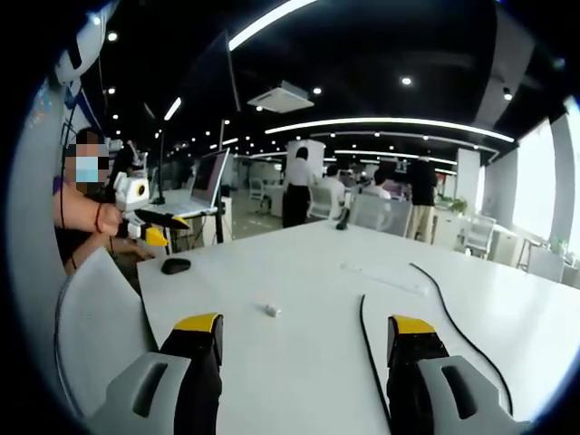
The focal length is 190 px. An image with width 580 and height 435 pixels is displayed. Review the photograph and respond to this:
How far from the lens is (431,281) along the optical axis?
52.1cm

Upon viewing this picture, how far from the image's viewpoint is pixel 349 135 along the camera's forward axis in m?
5.054

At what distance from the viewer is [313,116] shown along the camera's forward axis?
4.183m

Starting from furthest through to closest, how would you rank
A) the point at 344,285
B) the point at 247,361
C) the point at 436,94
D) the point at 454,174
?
the point at 454,174 → the point at 436,94 → the point at 344,285 → the point at 247,361

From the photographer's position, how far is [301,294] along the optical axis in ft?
1.514

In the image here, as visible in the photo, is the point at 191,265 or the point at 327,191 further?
the point at 327,191

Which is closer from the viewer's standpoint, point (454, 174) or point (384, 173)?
point (384, 173)

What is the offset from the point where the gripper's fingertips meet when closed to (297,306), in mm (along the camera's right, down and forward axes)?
(-7, 122, 285)

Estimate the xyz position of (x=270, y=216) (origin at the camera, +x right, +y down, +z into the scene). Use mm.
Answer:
(-696, -237, 4643)

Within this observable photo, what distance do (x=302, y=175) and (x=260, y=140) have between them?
8.589 feet

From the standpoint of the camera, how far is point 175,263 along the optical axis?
0.483 meters

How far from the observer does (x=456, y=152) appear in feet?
13.335

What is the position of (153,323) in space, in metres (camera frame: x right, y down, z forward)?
(-0.298, 0.199, 0.271)

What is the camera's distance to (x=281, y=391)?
19.8 cm

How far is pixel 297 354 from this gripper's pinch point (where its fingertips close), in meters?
0.216

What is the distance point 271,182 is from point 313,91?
9.145 ft

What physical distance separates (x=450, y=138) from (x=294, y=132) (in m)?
4.534

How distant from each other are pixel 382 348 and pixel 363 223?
1100mm

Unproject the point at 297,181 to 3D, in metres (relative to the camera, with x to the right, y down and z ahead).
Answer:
(-0.027, -0.837, 3.580)

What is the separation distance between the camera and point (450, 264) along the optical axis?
2.154 feet

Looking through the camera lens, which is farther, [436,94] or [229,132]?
[229,132]

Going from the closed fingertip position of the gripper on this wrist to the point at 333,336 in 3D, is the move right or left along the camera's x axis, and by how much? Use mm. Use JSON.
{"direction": "right", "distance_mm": 62}

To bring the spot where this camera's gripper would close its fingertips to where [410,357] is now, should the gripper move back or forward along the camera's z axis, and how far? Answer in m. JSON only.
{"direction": "back", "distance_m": 0.045}

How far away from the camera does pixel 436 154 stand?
4.544 meters

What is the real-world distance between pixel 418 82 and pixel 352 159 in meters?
3.465

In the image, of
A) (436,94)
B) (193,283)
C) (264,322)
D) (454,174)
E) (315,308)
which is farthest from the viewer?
(454,174)

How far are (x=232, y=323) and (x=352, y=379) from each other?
9.71 inches
